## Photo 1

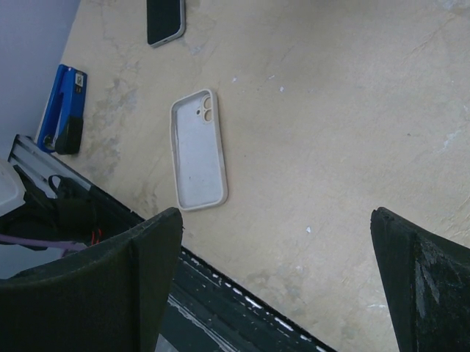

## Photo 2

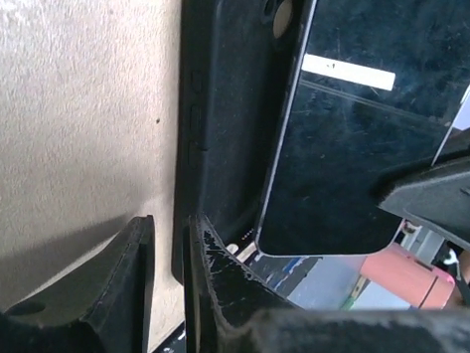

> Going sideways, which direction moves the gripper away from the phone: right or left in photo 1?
Right.
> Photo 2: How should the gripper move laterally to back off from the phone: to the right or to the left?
Left.
